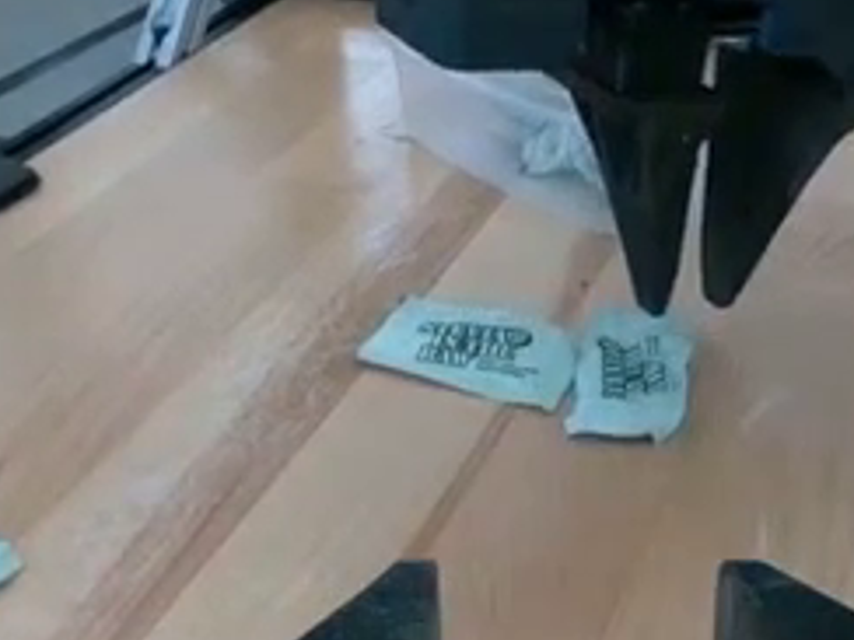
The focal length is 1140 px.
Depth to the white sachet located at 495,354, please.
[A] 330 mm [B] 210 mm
A
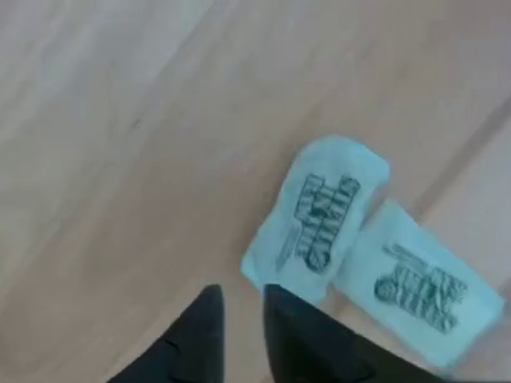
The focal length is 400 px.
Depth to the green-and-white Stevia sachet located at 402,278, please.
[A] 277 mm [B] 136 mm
B
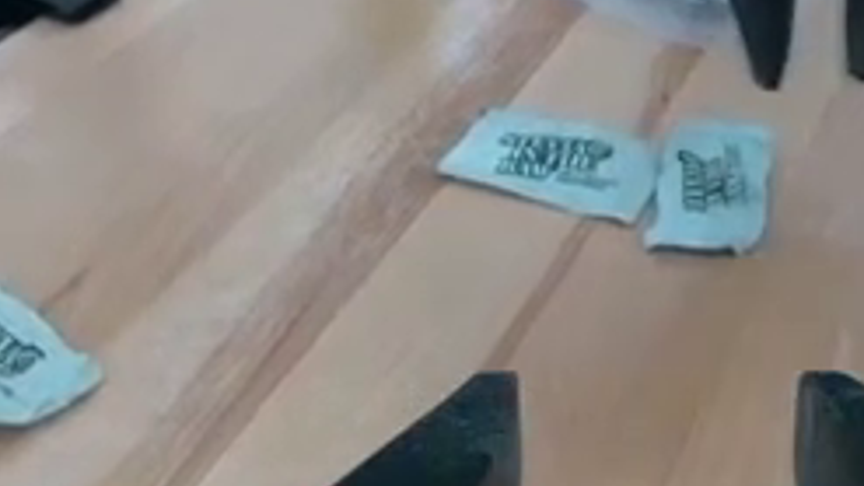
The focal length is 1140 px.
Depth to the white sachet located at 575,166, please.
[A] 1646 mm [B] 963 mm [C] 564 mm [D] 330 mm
D
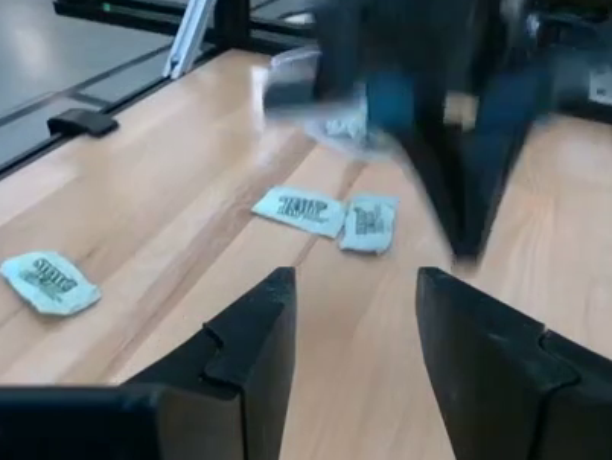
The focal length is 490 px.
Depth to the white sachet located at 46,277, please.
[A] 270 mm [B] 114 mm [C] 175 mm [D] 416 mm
A
